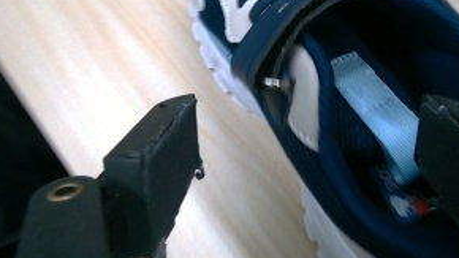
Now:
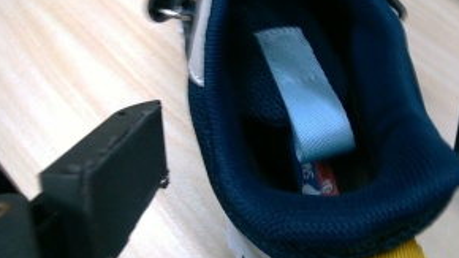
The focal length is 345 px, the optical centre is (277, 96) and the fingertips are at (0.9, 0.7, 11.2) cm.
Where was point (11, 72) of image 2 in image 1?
[73, 66]
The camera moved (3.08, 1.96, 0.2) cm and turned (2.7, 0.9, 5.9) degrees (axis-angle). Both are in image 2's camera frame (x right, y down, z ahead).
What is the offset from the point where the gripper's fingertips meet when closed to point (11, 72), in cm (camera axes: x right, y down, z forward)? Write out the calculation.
Match in image 1: (73, 66)
Lens distortion: small
With the camera's turn undone = (73, 66) rotated by (-2.7, -0.9, -5.9) degrees = (65, 104)
Disparity in x = 65 − 11 = 54 px
Pixels from centre = 65 − 277 = -212 px
Depth = (focal length × move right − pixels from centre × move ahead) / disparity = (345 × 3.08 − (-212) × 0.2) / 54 = (1062.6 − (-42.4)) / 54 = 1105 / 54 = 20.5 cm
Right of the camera ≈ -16.0 cm
Down from the camera ≈ -1.4 cm
From the fingertips = (right, down, depth) − fingertips = (-16.0, -1.4, 20.5) − (0.9, 0.7, 11.2) = (-16.9, -2.1, 9.3) cm
Between the fingers? no
